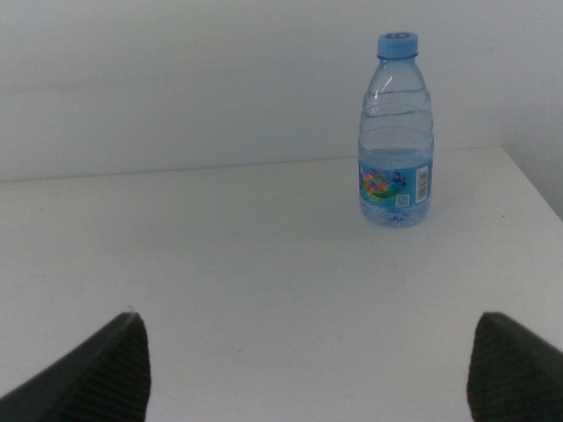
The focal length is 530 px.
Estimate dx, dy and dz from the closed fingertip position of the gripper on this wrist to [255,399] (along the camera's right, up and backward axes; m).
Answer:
(-0.022, -0.082, -0.205)

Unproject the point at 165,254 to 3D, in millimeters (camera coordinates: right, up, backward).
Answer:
(-105, -40, -481)

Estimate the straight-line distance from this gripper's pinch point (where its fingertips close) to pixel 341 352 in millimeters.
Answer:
245

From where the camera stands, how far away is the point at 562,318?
36.5 centimetres

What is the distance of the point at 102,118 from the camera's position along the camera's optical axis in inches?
24.55

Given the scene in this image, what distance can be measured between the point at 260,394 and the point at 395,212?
0.718ft

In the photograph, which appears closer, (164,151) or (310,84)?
(310,84)

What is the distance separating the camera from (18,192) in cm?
63.5

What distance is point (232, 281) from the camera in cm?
43.5

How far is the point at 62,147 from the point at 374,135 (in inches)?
15.44

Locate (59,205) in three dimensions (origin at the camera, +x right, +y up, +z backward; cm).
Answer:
(-24.9, 0.6, -59.2)

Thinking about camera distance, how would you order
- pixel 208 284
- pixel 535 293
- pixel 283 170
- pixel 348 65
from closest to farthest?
pixel 535 293, pixel 208 284, pixel 348 65, pixel 283 170

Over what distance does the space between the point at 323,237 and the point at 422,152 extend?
11.5 centimetres

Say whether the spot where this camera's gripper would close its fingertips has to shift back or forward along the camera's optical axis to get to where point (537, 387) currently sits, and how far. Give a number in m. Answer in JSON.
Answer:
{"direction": "back", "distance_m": 0.028}

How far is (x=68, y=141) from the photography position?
0.639m

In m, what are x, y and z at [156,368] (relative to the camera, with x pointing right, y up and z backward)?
(-0.084, -0.105, -0.353)

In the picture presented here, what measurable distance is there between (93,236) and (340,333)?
0.282 meters

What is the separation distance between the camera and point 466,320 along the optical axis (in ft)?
1.216

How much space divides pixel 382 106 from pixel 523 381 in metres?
0.375

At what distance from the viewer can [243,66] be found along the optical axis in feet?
1.932

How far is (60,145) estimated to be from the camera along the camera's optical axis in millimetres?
642

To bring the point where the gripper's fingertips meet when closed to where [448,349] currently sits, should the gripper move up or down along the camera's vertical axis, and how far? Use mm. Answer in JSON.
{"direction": "down", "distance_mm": 58}

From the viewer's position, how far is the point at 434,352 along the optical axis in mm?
347

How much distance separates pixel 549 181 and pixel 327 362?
44.1cm

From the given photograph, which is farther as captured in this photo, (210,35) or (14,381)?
(210,35)

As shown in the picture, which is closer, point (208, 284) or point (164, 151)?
point (208, 284)

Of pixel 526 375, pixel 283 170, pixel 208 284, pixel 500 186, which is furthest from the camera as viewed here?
pixel 283 170
